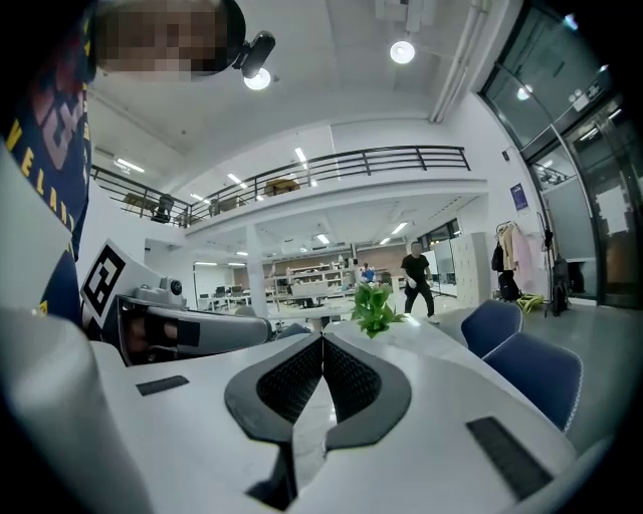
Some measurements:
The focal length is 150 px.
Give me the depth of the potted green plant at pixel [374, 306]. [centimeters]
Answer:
54.9 cm
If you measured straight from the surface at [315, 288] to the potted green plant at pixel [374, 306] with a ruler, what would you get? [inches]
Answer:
91.2 in
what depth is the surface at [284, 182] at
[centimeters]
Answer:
320.5 cm
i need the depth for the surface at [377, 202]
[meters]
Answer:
2.813 m
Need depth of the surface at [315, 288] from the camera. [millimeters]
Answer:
2812 mm
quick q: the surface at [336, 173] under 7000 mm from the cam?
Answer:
yes
